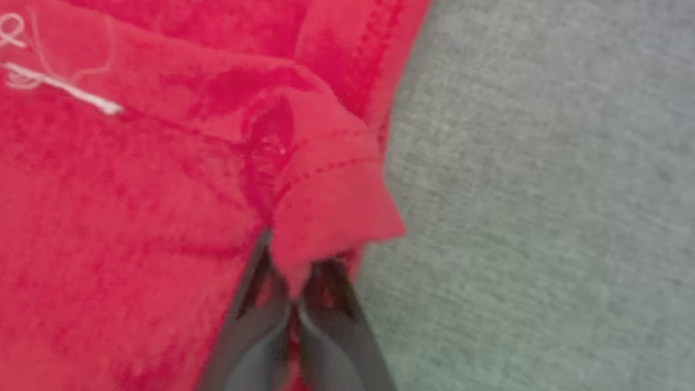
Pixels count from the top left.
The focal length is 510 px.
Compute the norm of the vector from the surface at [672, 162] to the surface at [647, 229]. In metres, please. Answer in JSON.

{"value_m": 0.016}

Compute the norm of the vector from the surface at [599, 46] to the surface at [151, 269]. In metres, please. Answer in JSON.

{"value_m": 0.106}

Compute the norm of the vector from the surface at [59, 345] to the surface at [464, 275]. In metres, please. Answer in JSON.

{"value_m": 0.081}

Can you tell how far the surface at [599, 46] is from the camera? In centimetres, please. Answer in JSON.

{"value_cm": 11.8}

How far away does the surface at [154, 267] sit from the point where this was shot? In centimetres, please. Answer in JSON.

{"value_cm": 9.7}

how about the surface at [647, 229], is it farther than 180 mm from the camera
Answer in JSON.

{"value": false}

